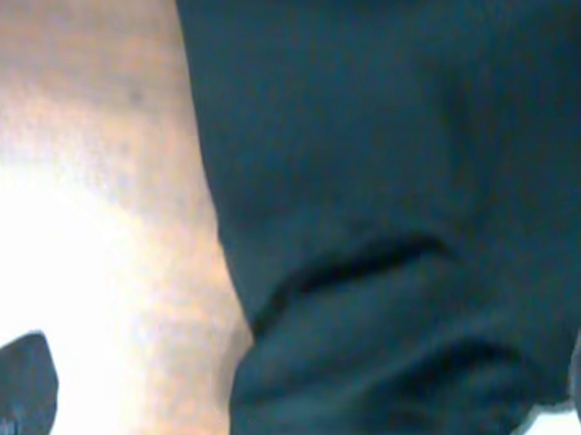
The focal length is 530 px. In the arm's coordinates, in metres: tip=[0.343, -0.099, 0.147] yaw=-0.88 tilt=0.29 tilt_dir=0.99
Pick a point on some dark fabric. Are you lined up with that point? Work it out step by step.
Dark fabric: pixel (514, 59)
Spot straight below the gripper: (344, 185)
Error right in the image ~ 0.070 m
Error up in the image ~ 0.056 m
Image right, in the arm's axes = (cos(yaw), sin(yaw)) = (cos(-0.88), sin(-0.88)) = (0.637, -0.771)
Image up, in the arm's axes = (-sin(yaw), cos(yaw)) = (0.771, 0.637)
Move = error right * image right + error up * image up = 0.070 * (0.637, -0.771) + 0.056 * (0.771, 0.637) = (0.088, -0.018) m
New position = tip + move = (0.343, -0.099) + (0.088, -0.018) = (0.431, -0.117) m
Length of the move = sqrt(0.088**2 + (-0.018)**2) = 0.090 m
Lined up (within 0.02 m)? 0.090 >= 0.02, so no
